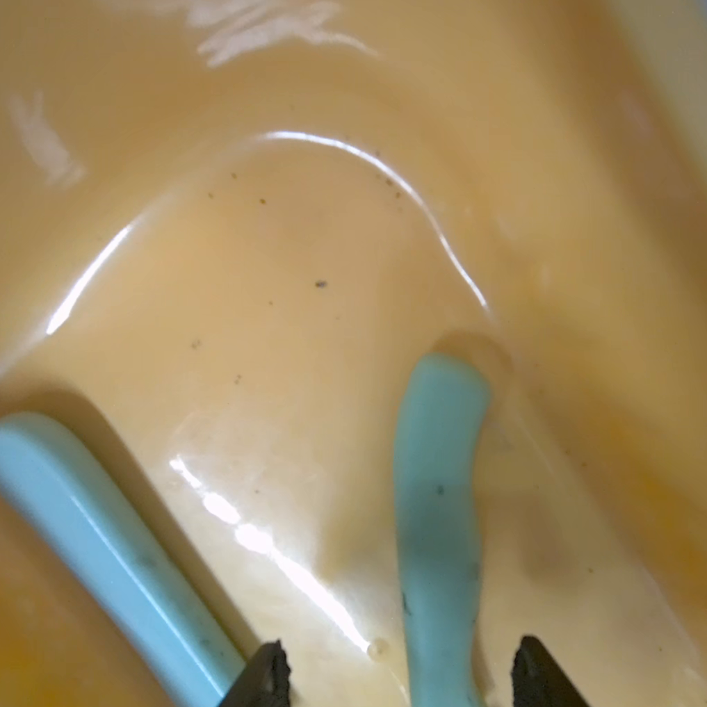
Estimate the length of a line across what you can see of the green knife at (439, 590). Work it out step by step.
Real size ≈ 1.9 cm
Opposite edges: (401, 591), (480, 590)
Size in the image = sqrt((480 - 401)^2 + (591 - 590)^2) = 79 px
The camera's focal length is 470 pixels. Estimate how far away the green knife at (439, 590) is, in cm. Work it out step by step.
Distance from the camera = focal length * real size / size in the image = 470 * 1.9 / 79 = 11.3 cm
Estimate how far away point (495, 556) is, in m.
0.111
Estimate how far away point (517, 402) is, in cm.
10.4
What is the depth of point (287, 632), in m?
0.120
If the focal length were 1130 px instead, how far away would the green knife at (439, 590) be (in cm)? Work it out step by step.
Distance from the camera = focal length * real size / size in the image = 1130 * 1.9 / 79 = 27.2 cm
